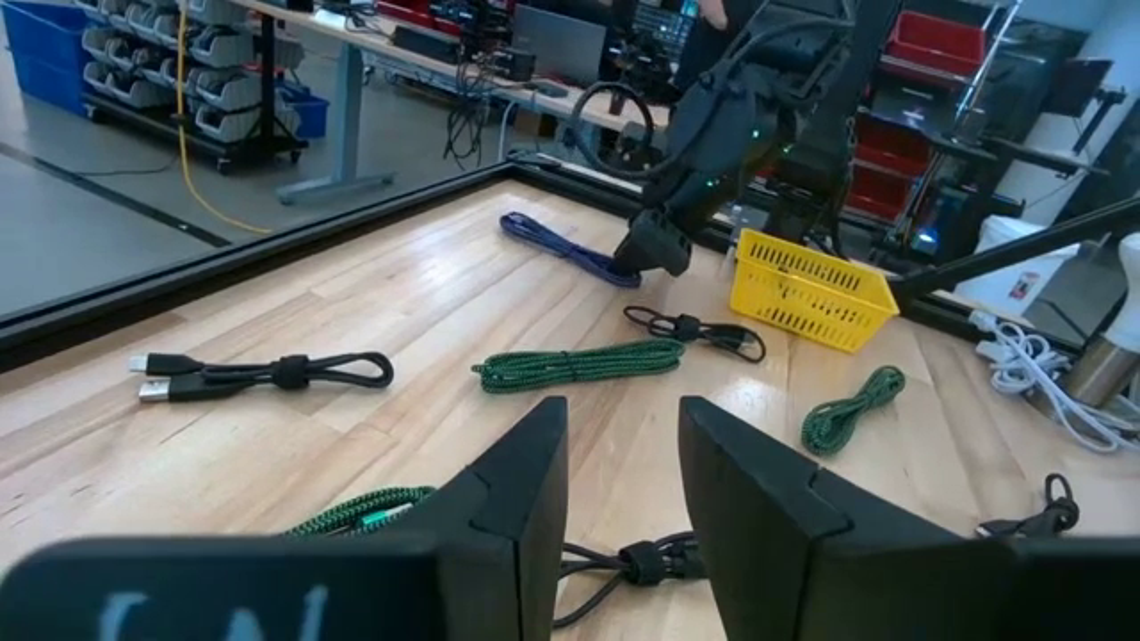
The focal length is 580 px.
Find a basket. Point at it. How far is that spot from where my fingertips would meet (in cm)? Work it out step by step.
Where the fingertips would meet: pixel (628, 426), depth ≈ 11.0 cm
Basket: pixel (809, 292), depth ≈ 53.2 cm
Ahead = object depth - fingertip depth = 53.2 - 11.0 = 42.2 cm
Right of the fingertips ≈ 20.7 cm
Down from the fingertips ≈ -4.9 cm
Distance = sqrt(ahead^2 + right^2 + down^2) = sqrt(42.2^2 + 20.7^2 + (-4.9)^2) = 47.3 cm
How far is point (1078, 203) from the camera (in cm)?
349.5
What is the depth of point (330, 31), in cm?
218.9
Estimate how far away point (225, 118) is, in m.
2.71
